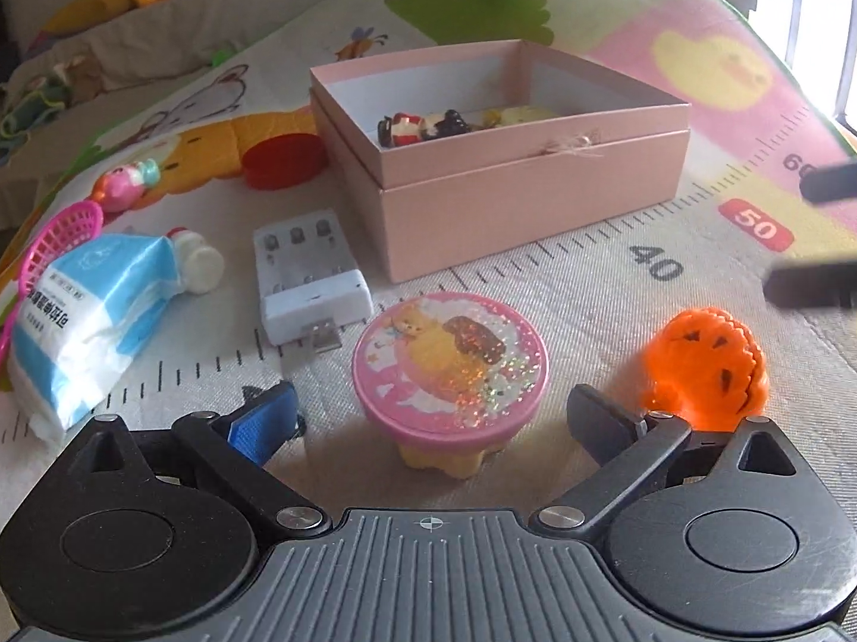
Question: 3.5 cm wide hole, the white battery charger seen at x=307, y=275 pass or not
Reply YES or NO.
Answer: NO

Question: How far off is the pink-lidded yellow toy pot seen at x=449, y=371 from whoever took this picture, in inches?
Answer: 4.6 in

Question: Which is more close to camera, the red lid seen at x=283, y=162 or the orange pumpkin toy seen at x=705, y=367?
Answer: the orange pumpkin toy

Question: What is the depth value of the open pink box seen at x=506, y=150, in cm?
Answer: 19.4 cm

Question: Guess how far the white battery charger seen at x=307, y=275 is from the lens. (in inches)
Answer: 8.0 in

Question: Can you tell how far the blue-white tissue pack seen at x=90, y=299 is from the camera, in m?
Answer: 0.155 m

